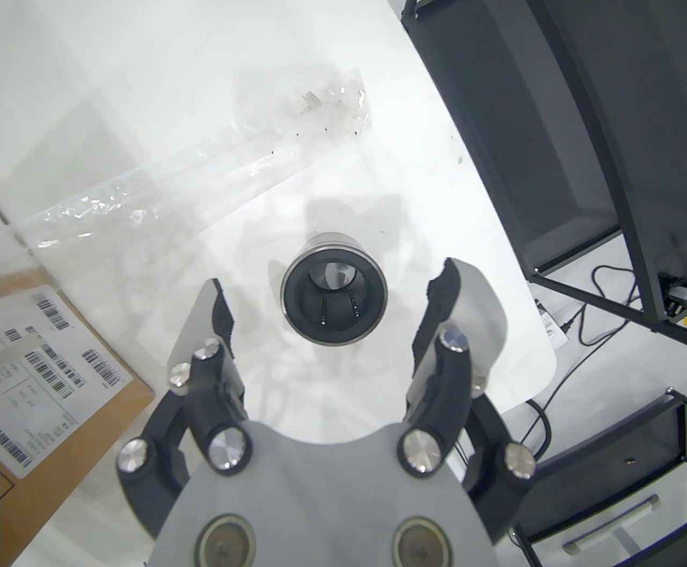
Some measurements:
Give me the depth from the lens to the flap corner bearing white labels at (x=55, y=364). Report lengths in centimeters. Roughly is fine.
16

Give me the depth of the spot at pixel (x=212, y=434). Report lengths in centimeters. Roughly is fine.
6

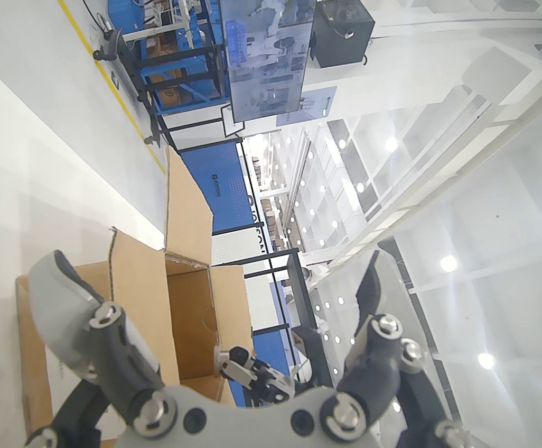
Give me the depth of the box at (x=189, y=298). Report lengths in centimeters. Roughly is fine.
51

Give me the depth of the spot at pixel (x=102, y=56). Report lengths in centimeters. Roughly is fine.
182

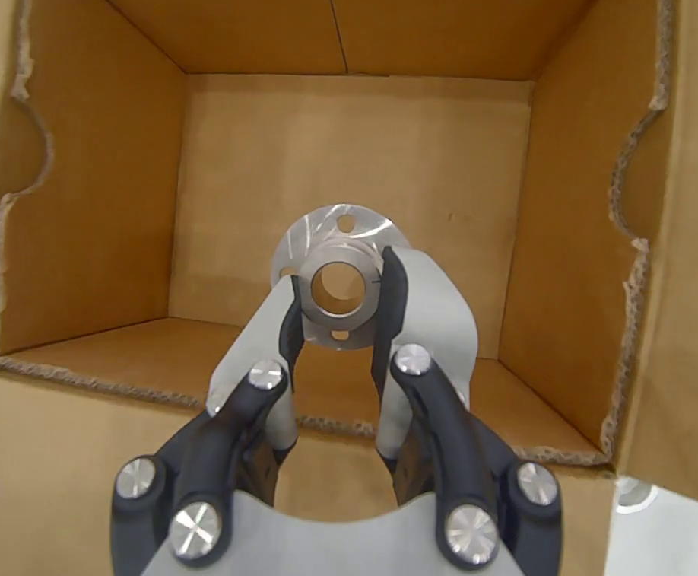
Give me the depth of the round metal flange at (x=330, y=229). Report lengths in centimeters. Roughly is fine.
13

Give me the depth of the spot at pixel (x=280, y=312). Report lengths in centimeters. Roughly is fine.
11

